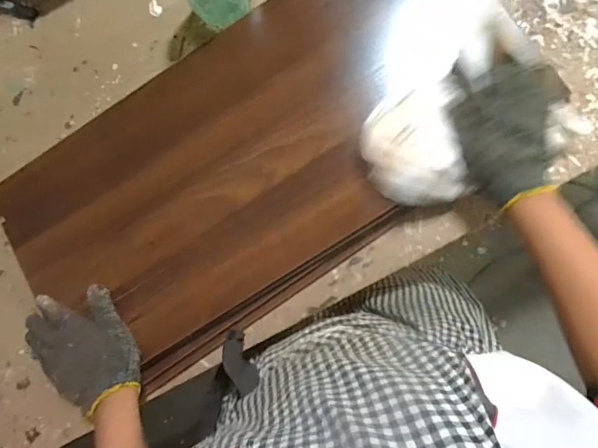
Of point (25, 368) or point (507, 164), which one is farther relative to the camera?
point (25, 368)

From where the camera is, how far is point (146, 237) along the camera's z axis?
0.552 metres

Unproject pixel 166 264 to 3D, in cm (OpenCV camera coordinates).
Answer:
(-17.2, 5.1, 54.7)

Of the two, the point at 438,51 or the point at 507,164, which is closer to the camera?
the point at 507,164

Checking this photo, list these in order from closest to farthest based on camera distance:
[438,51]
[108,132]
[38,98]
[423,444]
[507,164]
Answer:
[423,444] → [507,164] → [438,51] → [108,132] → [38,98]

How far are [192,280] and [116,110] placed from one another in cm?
25.2

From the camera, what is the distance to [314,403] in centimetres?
29.4

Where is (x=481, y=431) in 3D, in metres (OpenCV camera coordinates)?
(0.098, 0.111, 0.232)

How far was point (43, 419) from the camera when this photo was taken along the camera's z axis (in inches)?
24.18

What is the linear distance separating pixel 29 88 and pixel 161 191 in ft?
0.950

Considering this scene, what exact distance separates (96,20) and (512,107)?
0.590 meters

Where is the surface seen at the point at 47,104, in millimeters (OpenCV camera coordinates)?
(-380, -181, 625)

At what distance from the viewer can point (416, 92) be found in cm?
49.4

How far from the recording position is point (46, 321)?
21.46 inches

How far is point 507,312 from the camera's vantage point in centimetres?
131.8

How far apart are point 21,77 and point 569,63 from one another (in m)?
0.774

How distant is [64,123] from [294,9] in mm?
378

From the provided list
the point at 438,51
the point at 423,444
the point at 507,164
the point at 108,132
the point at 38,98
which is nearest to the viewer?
the point at 423,444

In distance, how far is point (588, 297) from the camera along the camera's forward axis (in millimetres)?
382

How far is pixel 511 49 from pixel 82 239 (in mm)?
577

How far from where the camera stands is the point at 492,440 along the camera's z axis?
22.4 centimetres

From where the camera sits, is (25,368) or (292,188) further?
(25,368)

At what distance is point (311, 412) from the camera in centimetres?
29.1
